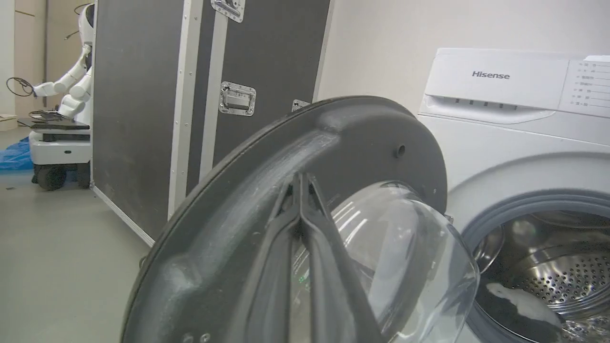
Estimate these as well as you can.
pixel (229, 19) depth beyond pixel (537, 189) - 13.3 inches
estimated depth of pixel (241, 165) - 6.0 inches
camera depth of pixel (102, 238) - 44.6 inches
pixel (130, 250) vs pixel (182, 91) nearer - Pixel (182, 91)
